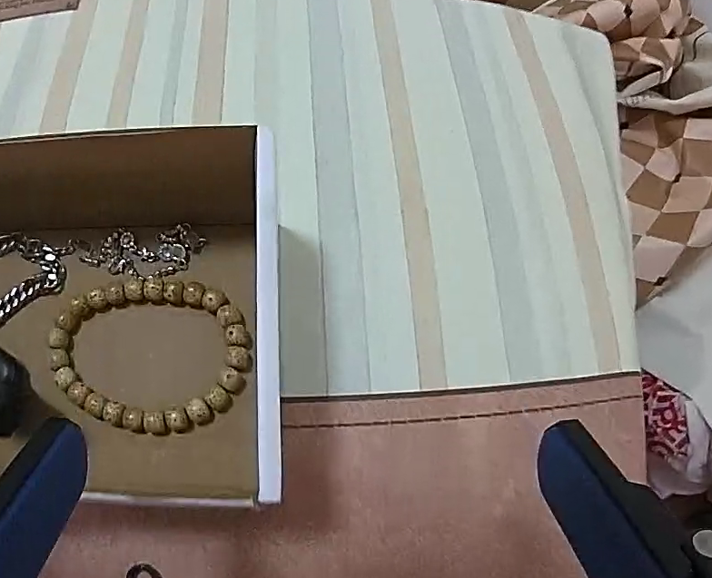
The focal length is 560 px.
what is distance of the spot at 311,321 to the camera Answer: Roughly 22.9 centimeters.
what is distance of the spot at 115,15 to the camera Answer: Roughly 27.7 centimeters.
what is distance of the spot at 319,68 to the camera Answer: Roughly 27.6 centimeters.
